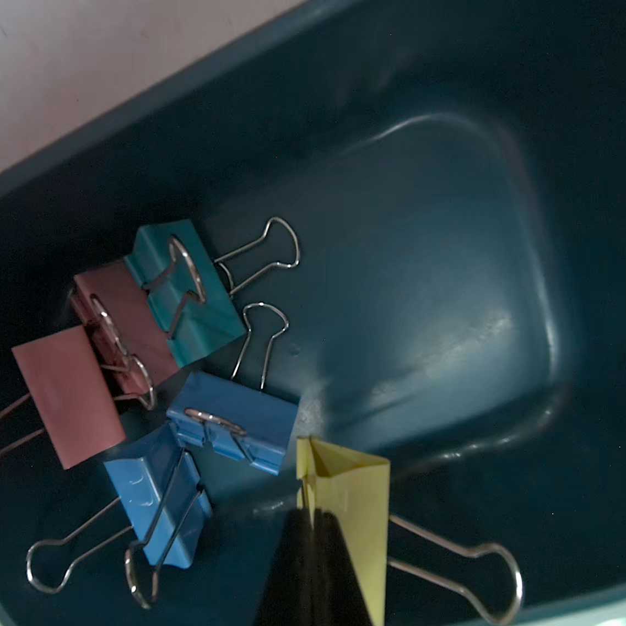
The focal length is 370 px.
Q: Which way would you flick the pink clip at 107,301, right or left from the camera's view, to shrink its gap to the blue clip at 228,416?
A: right
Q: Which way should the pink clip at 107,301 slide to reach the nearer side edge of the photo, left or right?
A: left
